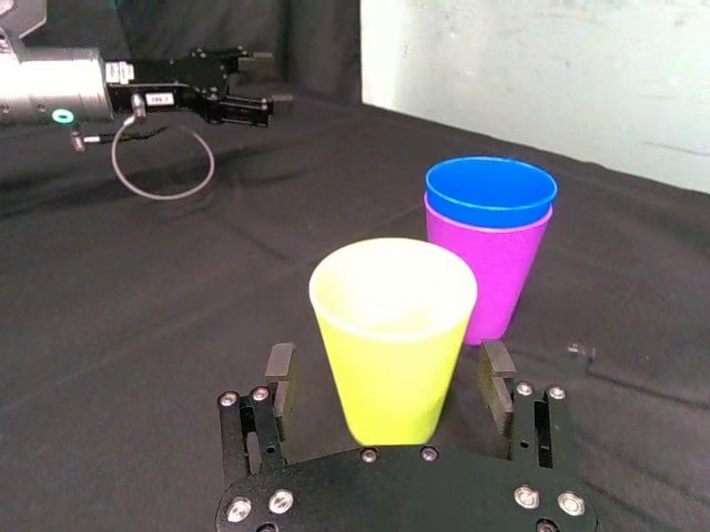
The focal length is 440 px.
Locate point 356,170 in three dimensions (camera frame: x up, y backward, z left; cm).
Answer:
(11.2, -47.4, 0.3)

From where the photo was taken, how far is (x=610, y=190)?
1.347 feet

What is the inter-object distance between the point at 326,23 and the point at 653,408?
88.5 centimetres

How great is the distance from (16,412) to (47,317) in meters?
0.08

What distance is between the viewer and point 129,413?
8.67 inches

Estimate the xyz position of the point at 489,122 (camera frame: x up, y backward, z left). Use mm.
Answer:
(293, -845, -253)

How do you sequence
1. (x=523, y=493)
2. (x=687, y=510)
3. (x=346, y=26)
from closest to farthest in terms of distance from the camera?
(x=523, y=493), (x=687, y=510), (x=346, y=26)

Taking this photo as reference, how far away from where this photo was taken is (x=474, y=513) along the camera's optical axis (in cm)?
10.8

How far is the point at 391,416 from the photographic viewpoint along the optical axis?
17.4 cm

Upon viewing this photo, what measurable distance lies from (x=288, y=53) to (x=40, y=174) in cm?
54.6

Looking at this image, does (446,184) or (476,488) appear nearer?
(476,488)

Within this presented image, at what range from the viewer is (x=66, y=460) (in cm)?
20.0

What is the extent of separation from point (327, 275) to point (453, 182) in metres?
0.10

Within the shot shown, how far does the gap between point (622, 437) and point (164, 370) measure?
236mm

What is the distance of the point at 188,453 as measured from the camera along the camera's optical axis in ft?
0.66

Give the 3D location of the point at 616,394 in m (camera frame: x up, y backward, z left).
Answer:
(-0.062, -0.220, -0.130)

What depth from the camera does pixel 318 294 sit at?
168 millimetres

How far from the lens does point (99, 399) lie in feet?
0.75

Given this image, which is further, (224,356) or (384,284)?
(224,356)

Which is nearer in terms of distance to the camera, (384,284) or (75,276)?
(384,284)

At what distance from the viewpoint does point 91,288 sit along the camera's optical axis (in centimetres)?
31.0

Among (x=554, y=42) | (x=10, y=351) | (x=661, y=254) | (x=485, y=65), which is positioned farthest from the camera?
(x=485, y=65)

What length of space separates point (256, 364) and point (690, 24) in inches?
27.05
